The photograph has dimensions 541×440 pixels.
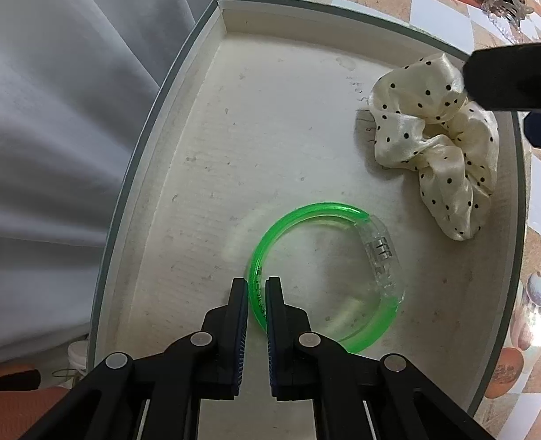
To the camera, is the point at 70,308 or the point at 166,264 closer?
the point at 166,264

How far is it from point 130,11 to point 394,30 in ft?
1.296

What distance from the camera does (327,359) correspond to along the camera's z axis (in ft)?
0.226

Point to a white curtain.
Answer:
(10, 111)

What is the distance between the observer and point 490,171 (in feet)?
0.359

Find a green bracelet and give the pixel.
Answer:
(312,214)

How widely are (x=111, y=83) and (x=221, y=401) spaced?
46.9 cm

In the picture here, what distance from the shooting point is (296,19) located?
5.59 inches

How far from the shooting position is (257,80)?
0.155m

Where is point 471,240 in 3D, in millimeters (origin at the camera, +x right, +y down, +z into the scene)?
(124, 13, 136)

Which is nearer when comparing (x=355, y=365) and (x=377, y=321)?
(x=355, y=365)

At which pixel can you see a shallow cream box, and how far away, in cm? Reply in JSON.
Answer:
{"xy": [184, 160], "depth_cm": 15.2}

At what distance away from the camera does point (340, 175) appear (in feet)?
0.472

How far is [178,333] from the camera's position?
5.44 inches

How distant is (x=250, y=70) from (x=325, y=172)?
0.082 metres

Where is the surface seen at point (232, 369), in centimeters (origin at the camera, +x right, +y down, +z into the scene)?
(-1.0, 4.3, 7.0)

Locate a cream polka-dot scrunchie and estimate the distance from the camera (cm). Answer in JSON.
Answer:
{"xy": [438, 143], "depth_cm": 11.9}

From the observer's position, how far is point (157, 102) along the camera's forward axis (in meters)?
0.125

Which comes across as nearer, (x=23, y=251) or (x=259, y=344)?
(x=259, y=344)

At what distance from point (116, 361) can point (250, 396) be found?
9.7 cm

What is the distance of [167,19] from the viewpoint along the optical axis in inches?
14.17
